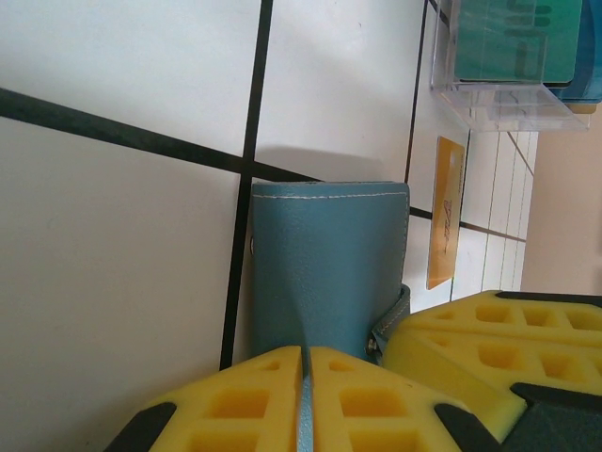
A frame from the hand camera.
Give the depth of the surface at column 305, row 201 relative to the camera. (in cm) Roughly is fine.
Approximately 9 cm.
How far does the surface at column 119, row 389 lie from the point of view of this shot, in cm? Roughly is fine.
Depth: 7 cm.
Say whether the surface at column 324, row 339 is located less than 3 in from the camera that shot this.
no
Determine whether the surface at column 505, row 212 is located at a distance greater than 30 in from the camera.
no
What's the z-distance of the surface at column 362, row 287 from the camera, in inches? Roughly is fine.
About 4 in.
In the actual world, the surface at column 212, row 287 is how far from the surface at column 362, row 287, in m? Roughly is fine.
approx 0.05 m
